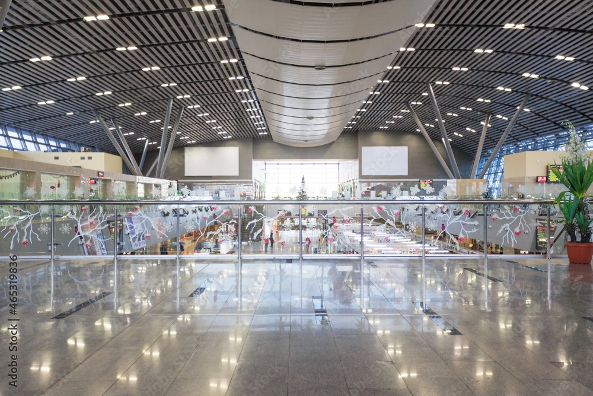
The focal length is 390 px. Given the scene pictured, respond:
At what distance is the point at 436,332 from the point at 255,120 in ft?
98.0

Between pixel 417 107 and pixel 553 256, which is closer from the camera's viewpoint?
pixel 553 256

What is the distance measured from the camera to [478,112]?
27.5 meters

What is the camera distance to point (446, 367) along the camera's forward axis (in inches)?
99.7

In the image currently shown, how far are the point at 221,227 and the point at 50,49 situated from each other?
1187 cm

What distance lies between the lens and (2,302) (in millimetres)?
4020

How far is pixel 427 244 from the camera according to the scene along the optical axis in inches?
251

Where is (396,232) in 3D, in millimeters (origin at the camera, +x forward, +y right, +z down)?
(6664, 1697, 584)

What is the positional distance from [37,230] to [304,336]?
5266 millimetres

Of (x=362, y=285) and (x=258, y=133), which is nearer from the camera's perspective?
(x=362, y=285)

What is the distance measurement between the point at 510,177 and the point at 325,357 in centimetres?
2391

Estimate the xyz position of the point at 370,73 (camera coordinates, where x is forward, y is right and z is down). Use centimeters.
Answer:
(1752, 332, -556)

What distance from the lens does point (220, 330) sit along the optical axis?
10.5 feet

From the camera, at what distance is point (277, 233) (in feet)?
21.1

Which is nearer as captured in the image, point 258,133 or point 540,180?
point 540,180

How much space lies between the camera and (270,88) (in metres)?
19.8

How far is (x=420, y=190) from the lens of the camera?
10.2 m

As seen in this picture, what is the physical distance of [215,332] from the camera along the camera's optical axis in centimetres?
316

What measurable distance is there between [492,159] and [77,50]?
2512cm

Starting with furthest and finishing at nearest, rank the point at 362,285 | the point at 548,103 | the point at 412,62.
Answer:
the point at 548,103
the point at 412,62
the point at 362,285

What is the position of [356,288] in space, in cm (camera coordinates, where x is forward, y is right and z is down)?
(462, 71, 106)

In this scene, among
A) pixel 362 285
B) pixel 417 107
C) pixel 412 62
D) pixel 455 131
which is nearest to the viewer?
pixel 362 285

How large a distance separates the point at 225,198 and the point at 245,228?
5.63 ft
